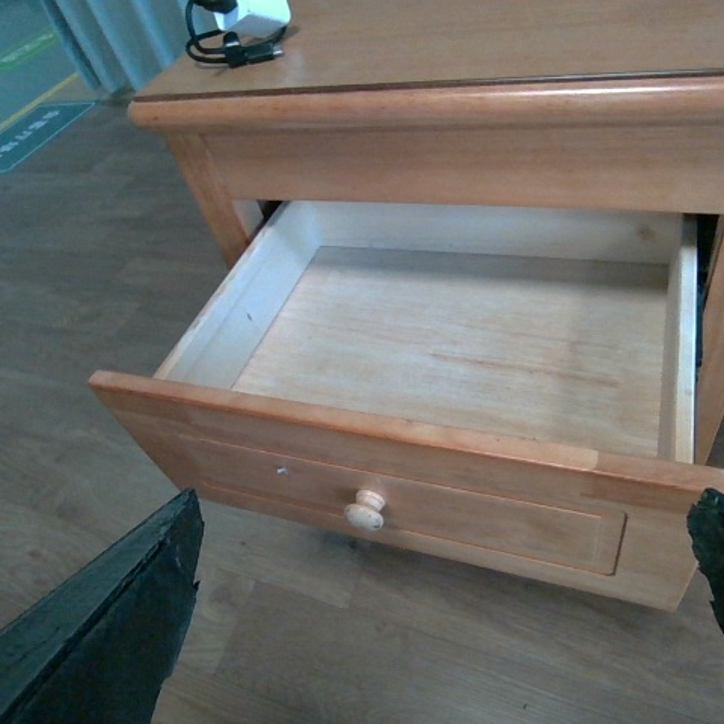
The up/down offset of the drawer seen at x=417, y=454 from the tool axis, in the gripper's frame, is 13.0 centimetres down.
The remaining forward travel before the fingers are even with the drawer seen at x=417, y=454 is 17.8 centimetres.
